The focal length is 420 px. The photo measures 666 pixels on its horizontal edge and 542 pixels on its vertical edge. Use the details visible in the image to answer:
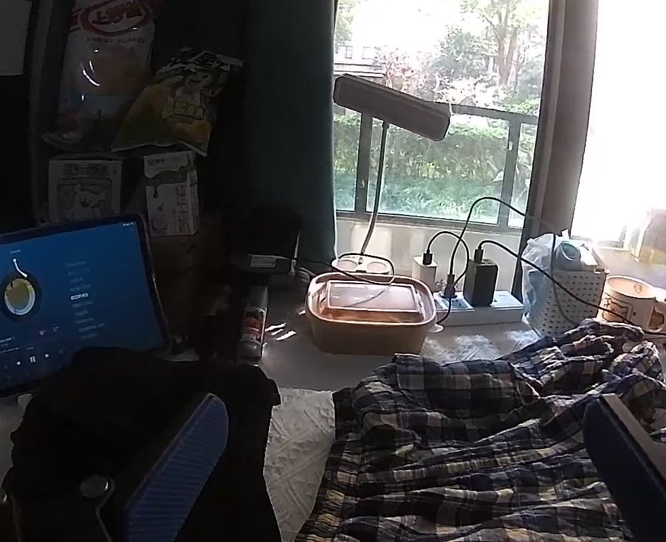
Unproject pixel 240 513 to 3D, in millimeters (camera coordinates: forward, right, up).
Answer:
(278, -79, -184)

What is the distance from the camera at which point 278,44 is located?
0.492 m

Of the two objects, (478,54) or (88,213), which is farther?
(478,54)

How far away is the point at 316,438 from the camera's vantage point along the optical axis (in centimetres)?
39.0

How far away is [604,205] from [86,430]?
0.868 metres

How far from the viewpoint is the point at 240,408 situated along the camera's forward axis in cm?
36.9

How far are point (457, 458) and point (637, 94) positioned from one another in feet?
2.319

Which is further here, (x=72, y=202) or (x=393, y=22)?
(x=393, y=22)

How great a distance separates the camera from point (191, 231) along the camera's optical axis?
53.0cm

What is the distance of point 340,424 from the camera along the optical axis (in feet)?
1.229

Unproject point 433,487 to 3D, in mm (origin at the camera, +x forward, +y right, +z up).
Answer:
(291, 74, -171)

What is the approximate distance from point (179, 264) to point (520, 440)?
0.443 m

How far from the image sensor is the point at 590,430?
0.089 m

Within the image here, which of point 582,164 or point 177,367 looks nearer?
point 177,367

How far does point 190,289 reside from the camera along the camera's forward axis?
1.720 ft

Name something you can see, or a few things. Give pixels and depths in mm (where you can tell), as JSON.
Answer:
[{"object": "black folded garment", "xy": [140, 441]}, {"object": "lit tablet", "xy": [65, 298], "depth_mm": 421}, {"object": "food container", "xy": [371, 311], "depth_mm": 532}]

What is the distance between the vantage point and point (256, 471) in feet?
1.064

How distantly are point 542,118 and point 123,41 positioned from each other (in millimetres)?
704
